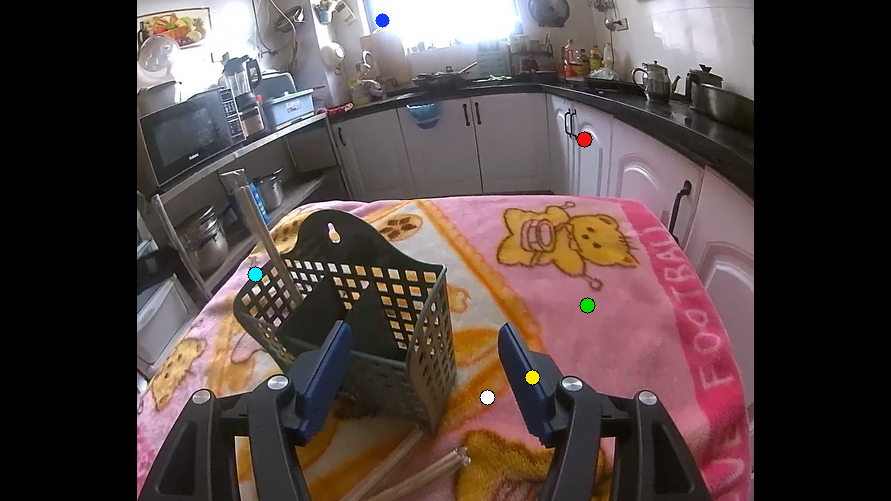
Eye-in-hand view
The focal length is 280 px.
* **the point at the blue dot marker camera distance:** 158 cm
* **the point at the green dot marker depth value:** 28 cm
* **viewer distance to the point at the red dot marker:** 86 cm
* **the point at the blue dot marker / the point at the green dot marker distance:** 232 cm
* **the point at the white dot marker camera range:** 22 cm
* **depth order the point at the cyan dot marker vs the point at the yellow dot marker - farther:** the point at the cyan dot marker
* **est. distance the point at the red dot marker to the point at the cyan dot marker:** 103 cm
